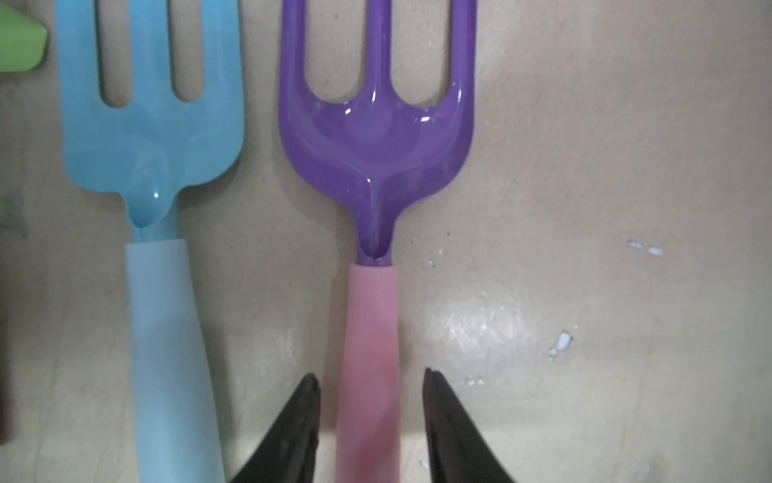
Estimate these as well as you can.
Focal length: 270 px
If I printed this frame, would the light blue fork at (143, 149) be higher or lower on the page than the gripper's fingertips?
In the frame, the light blue fork at (143, 149) appears higher than the gripper's fingertips.
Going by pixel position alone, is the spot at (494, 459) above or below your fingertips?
In the photo, the spot at (494, 459) is below the fingertips.
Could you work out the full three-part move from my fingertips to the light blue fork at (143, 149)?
I'd say 81 millimeters to the left, 70 millimeters up and 34 millimeters forward.
